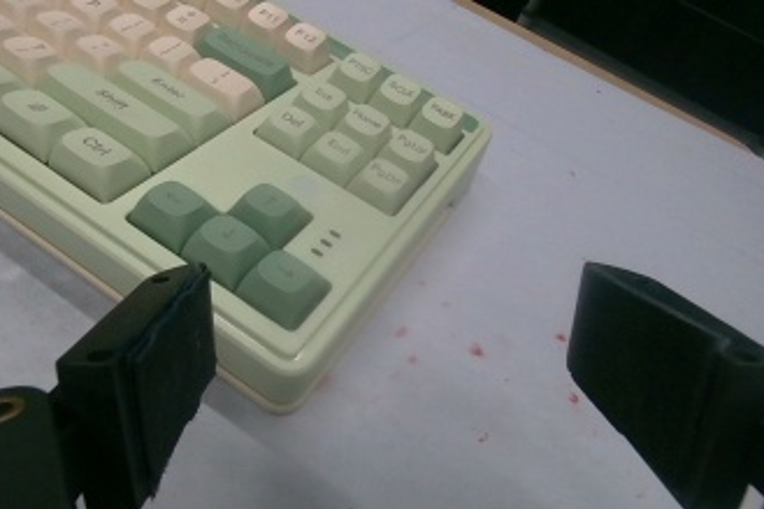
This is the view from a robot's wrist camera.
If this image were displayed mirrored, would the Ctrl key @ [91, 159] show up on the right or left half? right
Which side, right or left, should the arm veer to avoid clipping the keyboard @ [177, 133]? right
